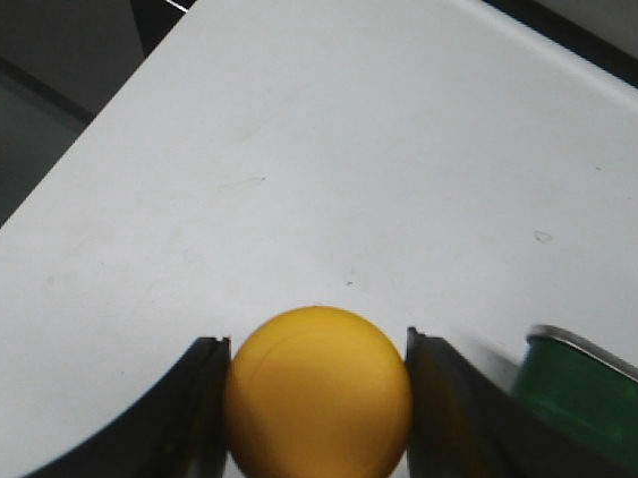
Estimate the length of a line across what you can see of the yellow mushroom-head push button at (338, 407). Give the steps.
Actual size: about 3.8 cm
Edge pixels: (224, 407), (410, 407)
Size in the image = 410 - 224 = 186 px
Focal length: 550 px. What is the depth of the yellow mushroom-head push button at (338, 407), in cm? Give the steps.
Depth = focal length * actual size / size in the image = 550 * 3.8 / 186 = 11.2 cm
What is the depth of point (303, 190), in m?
0.293
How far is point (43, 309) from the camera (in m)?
0.262
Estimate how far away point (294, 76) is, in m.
0.314
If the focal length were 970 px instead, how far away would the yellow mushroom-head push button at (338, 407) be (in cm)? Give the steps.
Depth = focal length * actual size / size in the image = 970 * 3.8 / 186 = 19.8 cm
